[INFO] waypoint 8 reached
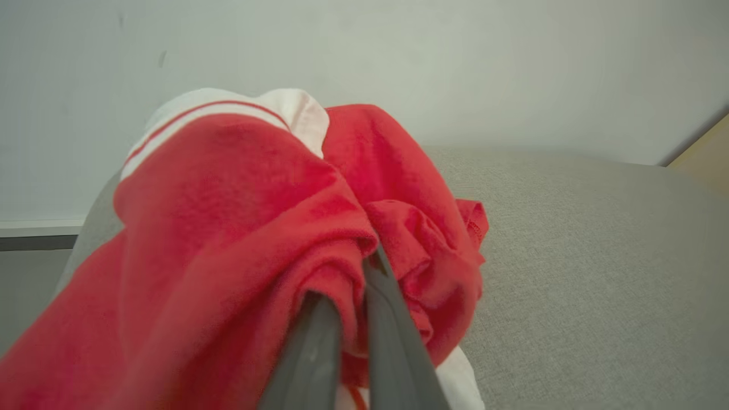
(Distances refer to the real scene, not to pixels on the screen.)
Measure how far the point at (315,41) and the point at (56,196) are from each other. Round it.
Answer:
About 45 cm.
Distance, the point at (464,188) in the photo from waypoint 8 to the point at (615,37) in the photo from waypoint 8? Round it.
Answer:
About 40 cm.
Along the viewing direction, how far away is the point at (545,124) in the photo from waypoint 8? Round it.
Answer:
About 47 cm.
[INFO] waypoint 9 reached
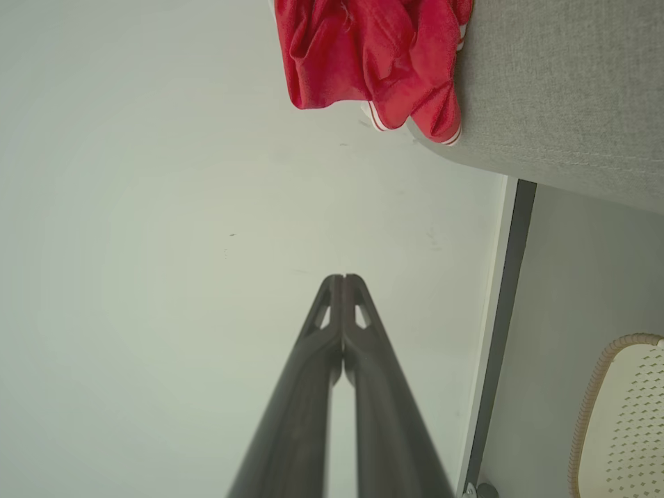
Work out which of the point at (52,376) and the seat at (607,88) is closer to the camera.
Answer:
The seat at (607,88).
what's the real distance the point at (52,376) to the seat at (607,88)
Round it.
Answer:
About 100 cm.
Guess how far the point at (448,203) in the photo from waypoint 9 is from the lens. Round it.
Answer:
About 65 cm.
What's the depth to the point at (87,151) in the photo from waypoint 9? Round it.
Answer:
About 58 cm.
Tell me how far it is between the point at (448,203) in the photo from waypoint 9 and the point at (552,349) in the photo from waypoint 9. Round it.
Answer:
About 35 cm.
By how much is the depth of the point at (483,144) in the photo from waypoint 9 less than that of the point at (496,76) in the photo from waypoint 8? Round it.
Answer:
12 cm.
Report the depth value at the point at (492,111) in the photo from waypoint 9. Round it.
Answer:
About 23 cm.
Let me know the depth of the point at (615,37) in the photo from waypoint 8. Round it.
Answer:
About 37 cm.
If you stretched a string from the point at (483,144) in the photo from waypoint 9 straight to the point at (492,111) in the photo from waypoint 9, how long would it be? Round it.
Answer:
About 4 cm.
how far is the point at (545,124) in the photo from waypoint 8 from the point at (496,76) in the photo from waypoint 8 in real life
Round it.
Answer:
About 15 cm.
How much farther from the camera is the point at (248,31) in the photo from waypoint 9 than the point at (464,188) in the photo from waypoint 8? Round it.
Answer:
32 cm.
